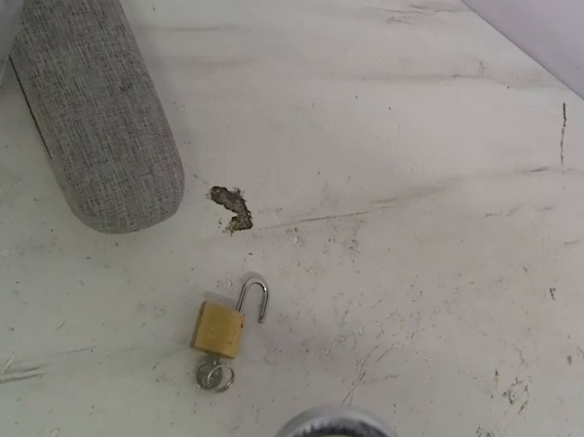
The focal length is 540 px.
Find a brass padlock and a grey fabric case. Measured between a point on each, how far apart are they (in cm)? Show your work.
Brass padlock: at (219, 324), depth ≈ 29.8 cm
Grey fabric case: at (80, 68), depth ≈ 26.2 cm
Gap in the image plane ≈ 13.5 cm
Depth gap = 29.8 − 26.2 = 3.6 cm
Straight-line distance = √(gap in the image plane² + depth gap²) = √(13.5² + 3.6²) = 14.0 cm
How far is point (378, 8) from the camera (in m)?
0.441
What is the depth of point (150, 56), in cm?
32.4
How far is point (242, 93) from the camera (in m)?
0.352
